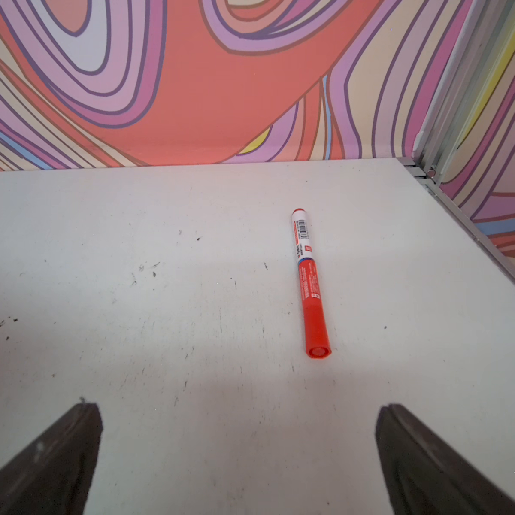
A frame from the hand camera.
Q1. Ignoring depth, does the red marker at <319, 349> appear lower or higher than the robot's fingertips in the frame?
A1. higher

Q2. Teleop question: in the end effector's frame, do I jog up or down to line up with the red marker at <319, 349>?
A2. down

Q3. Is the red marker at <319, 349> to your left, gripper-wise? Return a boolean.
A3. false

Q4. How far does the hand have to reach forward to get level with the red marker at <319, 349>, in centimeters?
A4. 8.5

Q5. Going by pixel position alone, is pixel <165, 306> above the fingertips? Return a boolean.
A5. true

